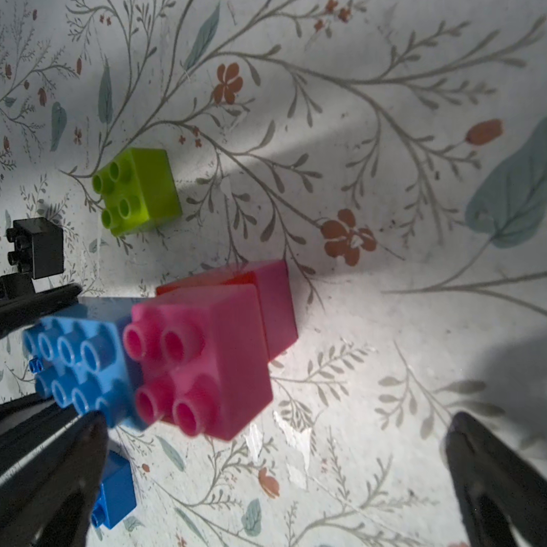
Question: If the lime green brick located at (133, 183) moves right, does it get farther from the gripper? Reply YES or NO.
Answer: NO.

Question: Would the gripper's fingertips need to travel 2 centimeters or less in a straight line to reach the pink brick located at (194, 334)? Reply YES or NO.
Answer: NO.

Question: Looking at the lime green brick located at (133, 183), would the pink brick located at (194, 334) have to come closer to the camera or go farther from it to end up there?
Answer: Farther.

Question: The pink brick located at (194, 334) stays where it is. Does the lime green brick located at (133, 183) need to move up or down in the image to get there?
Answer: Down.

